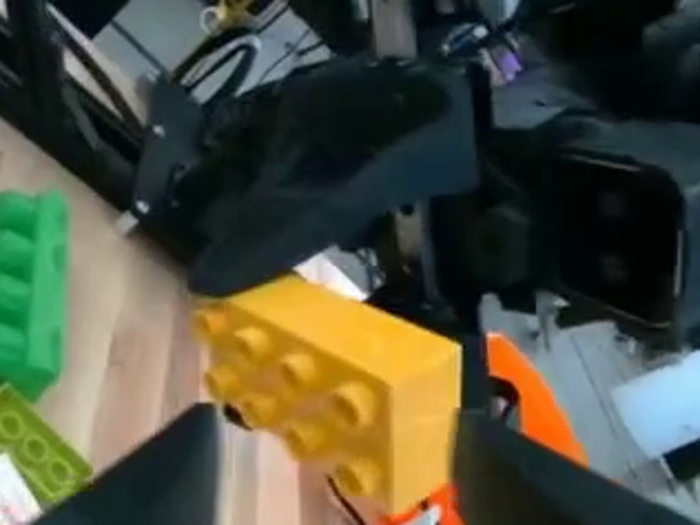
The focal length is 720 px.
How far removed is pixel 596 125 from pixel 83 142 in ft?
1.189

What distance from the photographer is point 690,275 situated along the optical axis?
19.4 centimetres

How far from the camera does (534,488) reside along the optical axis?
0.080m

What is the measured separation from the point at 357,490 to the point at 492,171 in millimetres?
115

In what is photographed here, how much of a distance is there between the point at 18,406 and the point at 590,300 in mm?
260

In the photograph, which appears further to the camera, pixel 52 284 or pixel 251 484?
pixel 251 484

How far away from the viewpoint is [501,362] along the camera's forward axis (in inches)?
24.77

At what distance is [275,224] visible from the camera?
0.173 meters

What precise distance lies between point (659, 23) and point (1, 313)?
0.996 ft

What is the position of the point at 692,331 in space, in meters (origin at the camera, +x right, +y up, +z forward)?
(0.094, -0.019, 0.209)

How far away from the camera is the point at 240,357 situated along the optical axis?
15.9 cm

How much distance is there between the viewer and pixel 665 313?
0.658ft

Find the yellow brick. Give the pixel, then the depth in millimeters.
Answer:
[326,379], 141 millimeters

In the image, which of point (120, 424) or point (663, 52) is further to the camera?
point (120, 424)

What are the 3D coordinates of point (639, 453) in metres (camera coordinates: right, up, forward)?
(2.173, -1.452, 5.627)

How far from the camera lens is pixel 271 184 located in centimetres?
18.9

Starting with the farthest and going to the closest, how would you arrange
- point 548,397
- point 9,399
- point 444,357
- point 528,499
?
point 548,397, point 9,399, point 444,357, point 528,499

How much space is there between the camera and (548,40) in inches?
11.55
